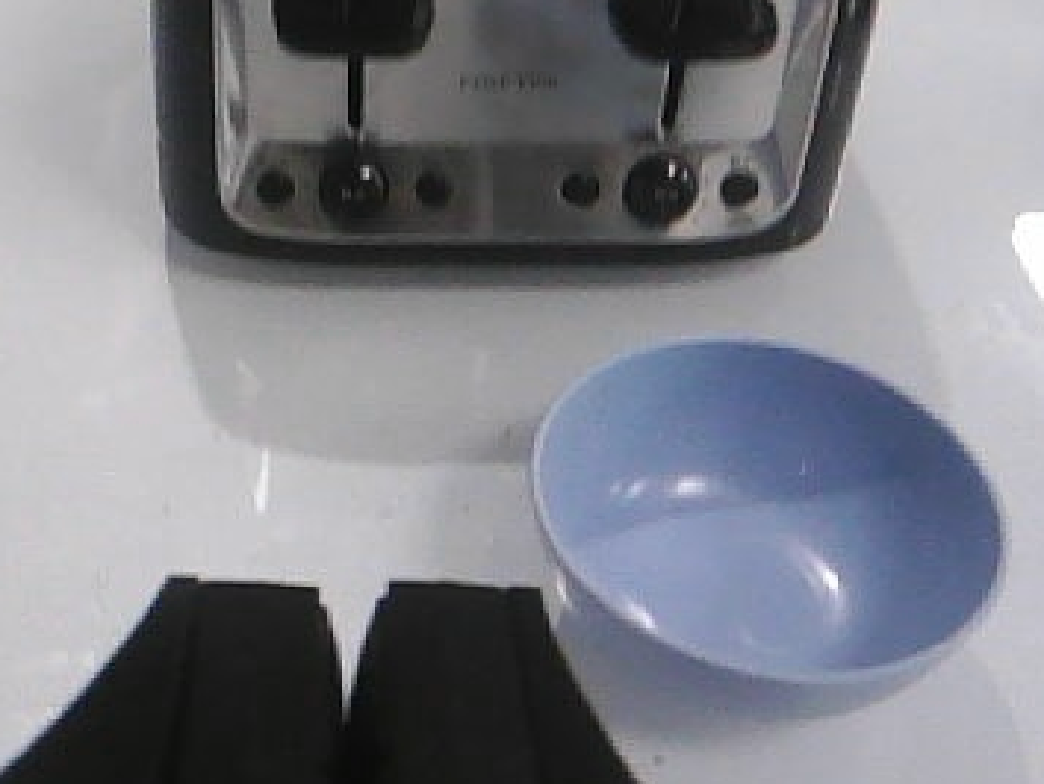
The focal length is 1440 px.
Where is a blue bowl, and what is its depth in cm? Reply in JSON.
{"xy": [759, 511], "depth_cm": 47.8}
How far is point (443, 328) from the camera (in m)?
0.556
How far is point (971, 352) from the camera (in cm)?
54.6
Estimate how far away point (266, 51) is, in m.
0.506
